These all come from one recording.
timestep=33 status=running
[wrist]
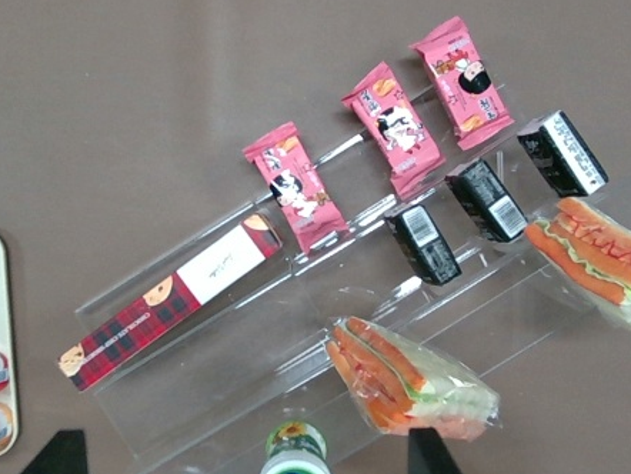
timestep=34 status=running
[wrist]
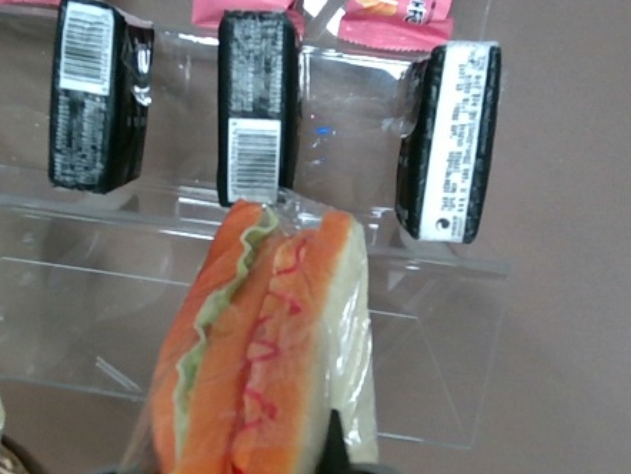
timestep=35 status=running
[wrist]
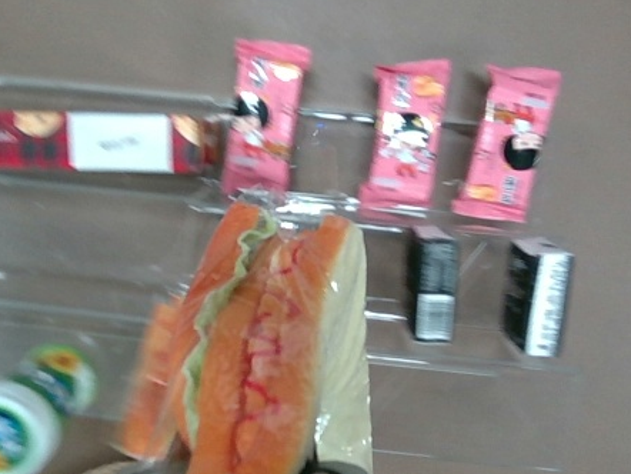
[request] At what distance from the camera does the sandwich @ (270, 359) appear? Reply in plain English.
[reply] 5 inches, roughly.
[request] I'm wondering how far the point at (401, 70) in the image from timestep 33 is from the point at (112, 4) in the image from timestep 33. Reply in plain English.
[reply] Roughly 13 inches in a straight line.
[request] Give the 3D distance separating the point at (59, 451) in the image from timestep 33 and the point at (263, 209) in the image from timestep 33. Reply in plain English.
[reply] Around 19 inches, point to point.
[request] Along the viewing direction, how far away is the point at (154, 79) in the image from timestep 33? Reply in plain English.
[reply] It's 24 inches away.
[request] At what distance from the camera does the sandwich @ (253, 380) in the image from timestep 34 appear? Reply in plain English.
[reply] Its depth is about 5 inches.
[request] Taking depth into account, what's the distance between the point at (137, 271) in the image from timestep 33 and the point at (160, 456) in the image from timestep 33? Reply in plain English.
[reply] Estimated: 8 inches.
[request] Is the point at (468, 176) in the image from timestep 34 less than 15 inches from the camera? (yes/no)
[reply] Yes
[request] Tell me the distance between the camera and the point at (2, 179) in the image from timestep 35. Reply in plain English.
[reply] Approximately 20 inches.
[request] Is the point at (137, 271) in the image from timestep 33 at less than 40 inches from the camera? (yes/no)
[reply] Yes
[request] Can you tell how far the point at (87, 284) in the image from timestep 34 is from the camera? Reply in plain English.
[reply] Its depth is about 15 inches.
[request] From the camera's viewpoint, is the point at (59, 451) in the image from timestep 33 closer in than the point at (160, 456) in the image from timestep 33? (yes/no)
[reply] Yes
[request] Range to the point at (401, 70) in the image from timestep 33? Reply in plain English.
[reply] It's about 24 inches away.
